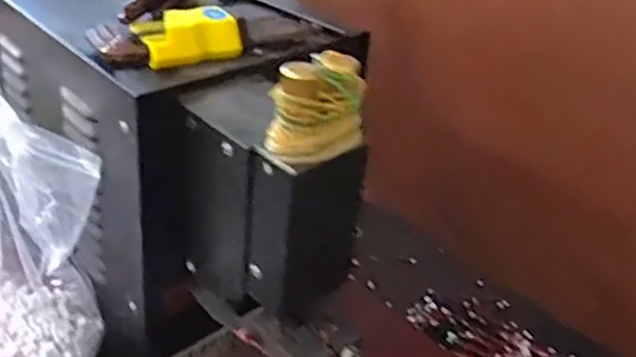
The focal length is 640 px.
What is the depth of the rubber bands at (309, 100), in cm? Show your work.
Endpoints: (314, 53), (314, 164)
Real span: about 6.7 cm
Apparent span = 164 - 53 = 111 px
Depth = focal length * real span / apparent span = 640 * 6.7 / 111 = 38.6 cm
